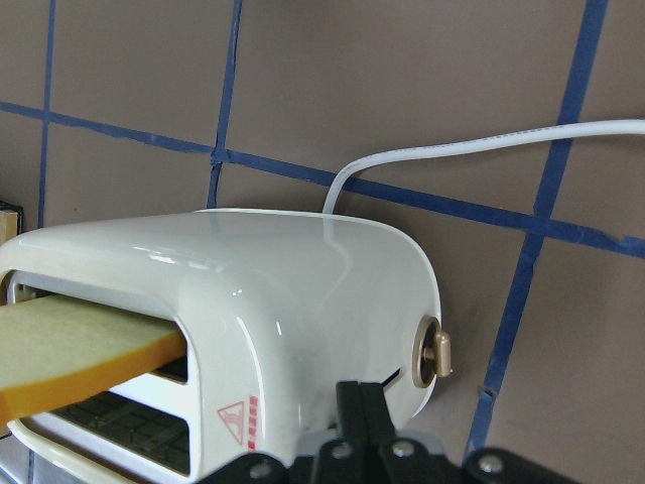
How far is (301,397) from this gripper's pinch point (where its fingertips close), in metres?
0.024

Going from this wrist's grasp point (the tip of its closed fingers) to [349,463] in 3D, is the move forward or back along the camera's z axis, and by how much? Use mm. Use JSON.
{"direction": "back", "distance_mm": 52}

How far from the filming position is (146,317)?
0.224m

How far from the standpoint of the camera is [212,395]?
0.179 meters

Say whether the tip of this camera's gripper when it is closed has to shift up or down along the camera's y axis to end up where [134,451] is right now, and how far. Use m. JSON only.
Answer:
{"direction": "down", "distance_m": 0.039}

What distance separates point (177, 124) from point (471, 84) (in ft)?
0.792

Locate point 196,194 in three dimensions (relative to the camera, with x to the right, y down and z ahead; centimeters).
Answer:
(-10.7, -4.1, 39.1)

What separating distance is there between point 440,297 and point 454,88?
0.128 metres

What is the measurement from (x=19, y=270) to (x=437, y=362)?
0.226 m

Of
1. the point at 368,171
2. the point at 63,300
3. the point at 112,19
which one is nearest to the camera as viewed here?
the point at 63,300

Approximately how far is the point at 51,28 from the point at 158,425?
1.415 ft

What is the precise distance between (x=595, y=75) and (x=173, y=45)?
31.3cm

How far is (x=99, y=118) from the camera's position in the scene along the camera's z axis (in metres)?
0.444

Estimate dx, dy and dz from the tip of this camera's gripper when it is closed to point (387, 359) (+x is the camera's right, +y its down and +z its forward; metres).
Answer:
(0.018, -0.003, 0.063)

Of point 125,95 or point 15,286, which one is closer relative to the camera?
point 15,286

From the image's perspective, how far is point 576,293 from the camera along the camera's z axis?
257 millimetres

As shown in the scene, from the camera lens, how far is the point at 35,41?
1.588ft

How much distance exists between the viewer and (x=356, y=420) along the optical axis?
0.429ft

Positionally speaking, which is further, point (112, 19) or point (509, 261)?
point (112, 19)

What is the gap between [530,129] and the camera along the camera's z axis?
0.854 feet

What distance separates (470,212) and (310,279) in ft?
0.426

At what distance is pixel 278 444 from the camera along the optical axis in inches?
6.60

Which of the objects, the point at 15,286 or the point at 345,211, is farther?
the point at 345,211

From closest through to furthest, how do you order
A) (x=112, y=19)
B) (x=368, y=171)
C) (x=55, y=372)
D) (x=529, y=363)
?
1. (x=55, y=372)
2. (x=529, y=363)
3. (x=368, y=171)
4. (x=112, y=19)

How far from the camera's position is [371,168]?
0.311 m

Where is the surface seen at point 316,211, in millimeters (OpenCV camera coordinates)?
(-5, -23, 334)

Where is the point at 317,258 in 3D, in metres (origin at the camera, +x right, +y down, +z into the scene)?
(-0.003, 0.007, 0.215)
